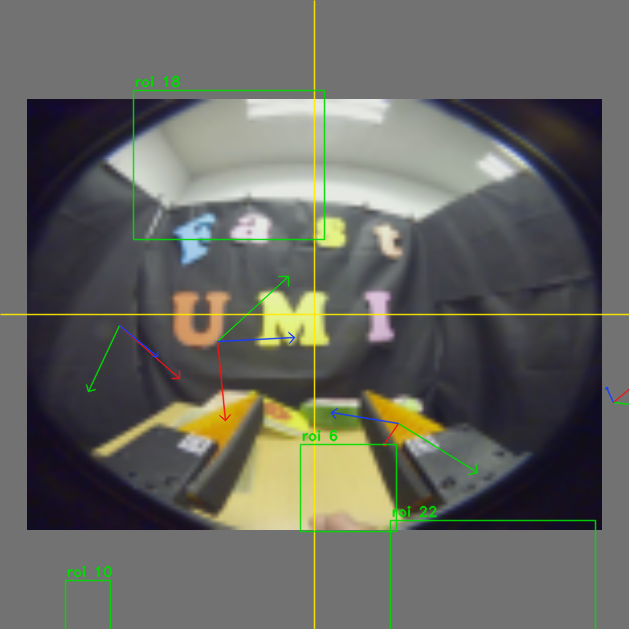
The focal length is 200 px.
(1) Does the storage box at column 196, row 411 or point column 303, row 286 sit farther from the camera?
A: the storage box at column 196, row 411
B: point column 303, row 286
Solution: B
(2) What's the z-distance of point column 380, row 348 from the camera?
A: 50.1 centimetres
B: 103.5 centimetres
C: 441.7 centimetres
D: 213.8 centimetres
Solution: B
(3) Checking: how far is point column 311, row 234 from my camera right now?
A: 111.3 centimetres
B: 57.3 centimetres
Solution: A
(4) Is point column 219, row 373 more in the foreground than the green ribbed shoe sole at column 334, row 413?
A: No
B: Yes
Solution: A
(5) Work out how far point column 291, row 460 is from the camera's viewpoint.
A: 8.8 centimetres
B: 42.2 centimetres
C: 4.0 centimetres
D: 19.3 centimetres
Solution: B
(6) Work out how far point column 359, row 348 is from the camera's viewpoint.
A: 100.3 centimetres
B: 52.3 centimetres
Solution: A
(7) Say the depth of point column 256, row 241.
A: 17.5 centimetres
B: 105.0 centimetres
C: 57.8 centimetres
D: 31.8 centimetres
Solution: B
